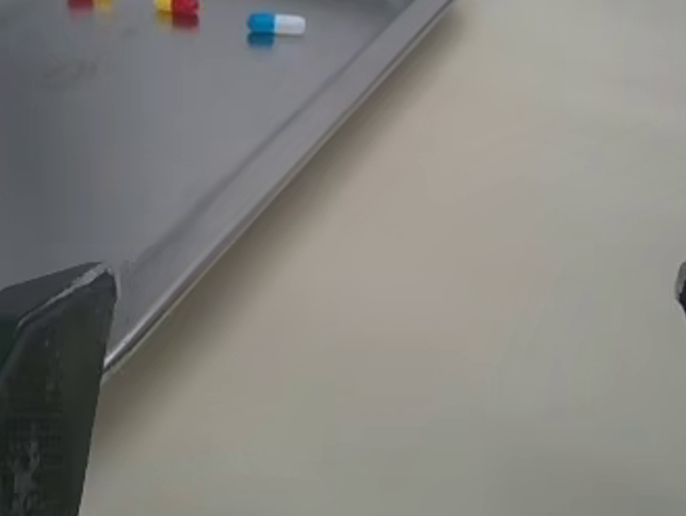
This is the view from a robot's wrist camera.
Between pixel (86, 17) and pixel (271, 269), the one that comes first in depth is pixel (271, 269).
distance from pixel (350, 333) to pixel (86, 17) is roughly 20 cm
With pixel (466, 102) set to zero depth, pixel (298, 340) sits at -9 cm.
